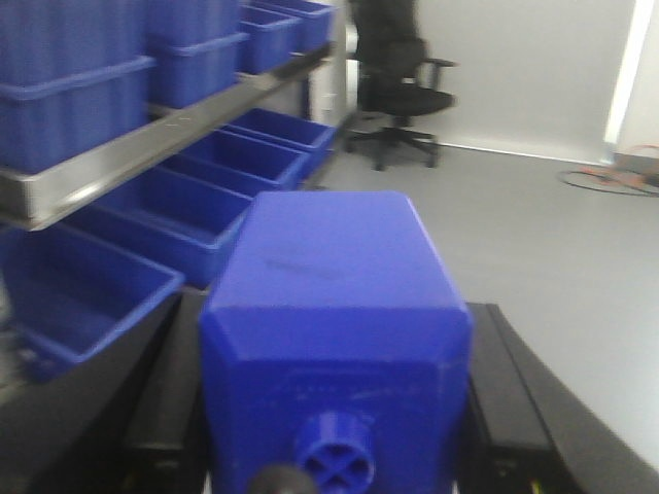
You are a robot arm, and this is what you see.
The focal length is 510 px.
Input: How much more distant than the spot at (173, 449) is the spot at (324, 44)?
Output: by 2.15 m
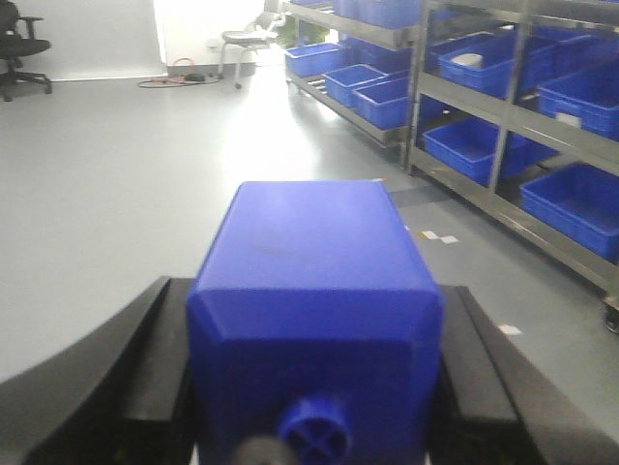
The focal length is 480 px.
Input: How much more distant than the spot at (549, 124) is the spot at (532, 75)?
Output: by 0.36 m
